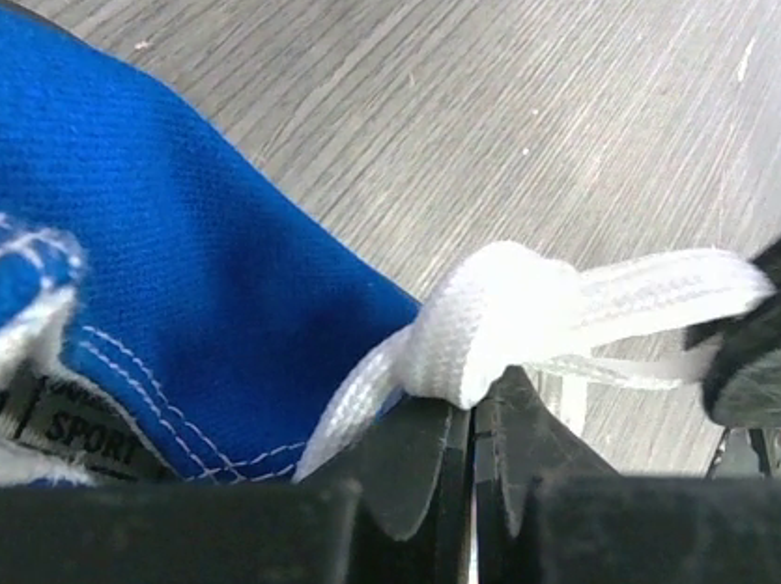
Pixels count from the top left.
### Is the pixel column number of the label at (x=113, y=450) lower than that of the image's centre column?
Yes.

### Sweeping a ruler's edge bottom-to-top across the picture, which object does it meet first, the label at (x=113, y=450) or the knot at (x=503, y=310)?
The label.

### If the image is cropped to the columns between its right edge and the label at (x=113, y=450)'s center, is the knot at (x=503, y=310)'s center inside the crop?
Yes.

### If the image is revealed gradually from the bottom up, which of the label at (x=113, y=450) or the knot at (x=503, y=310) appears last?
The knot.

